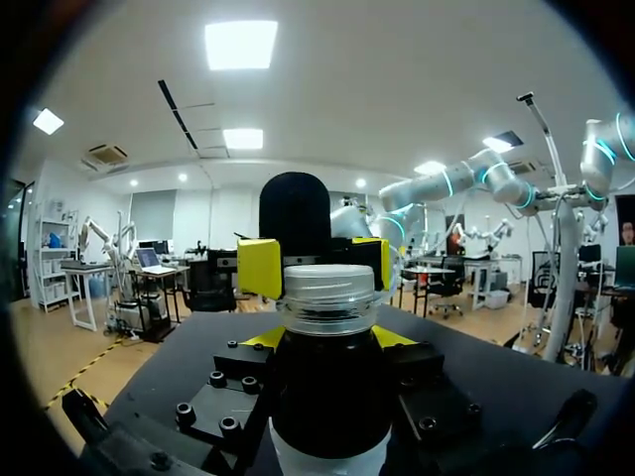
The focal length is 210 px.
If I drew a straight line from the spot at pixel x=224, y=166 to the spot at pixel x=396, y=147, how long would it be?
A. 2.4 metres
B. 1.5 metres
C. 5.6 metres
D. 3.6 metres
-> A
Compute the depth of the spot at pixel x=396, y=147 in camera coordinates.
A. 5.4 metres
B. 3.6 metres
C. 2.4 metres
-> C
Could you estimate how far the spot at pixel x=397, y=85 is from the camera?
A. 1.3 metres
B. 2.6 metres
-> A
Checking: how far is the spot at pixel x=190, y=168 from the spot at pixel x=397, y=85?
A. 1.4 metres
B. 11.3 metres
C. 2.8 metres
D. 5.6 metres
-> C
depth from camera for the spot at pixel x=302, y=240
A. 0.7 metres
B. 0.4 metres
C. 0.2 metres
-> C
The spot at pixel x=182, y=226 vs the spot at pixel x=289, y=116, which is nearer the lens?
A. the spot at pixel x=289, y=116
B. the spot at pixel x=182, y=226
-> A
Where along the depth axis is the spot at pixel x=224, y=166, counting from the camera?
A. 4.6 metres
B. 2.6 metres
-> B
